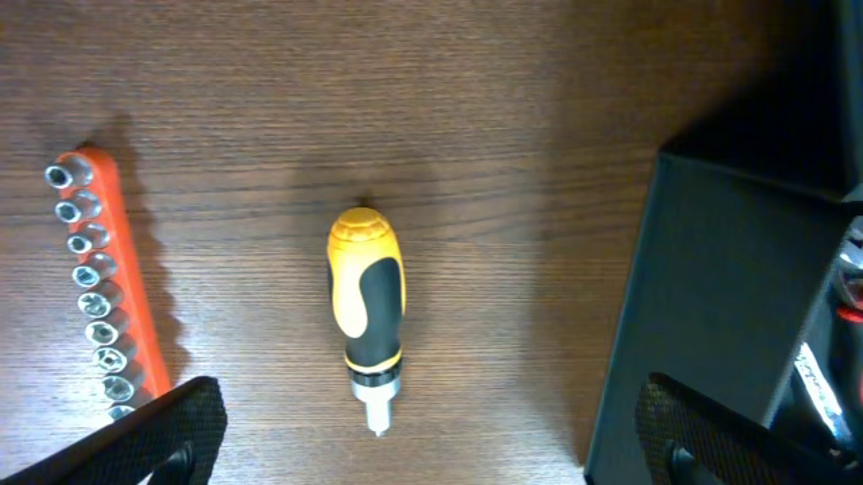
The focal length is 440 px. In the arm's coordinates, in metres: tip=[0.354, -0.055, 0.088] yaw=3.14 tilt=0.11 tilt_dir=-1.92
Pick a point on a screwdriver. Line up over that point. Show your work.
Screwdriver: at (364, 255)
Where the gripper would land: (422, 241)
Gap right in the picture ≈ -0.021 m
Gap up in the picture ≈ 0.006 m (as if seen from straight overhead; perspective puts the point's pixel below the landing spot)
Picture right, in the arm's axes = (cos(yaw), sin(yaw)) = (cos(3.14), sin(3.14)) = (-1.000, 0.002)
Picture up, in the arm's axes = (-sin(yaw), cos(yaw)) = (-0.002, -1.000)
Move = gap right * picture right + gap up * picture up = -0.021 * (-1.000, 0.002) + 0.006 * (-0.002, -1.000) = (0.021, -0.006) m
Goal = tip + move = (0.354, -0.055) + (0.021, -0.006) = (0.375, -0.061) m
Length of the move = sqrt(0.021^2 + (-0.006)^2) = 0.022 m
Lined up before the move (within 0.02 m)? 0.022 >= 0.02, so no
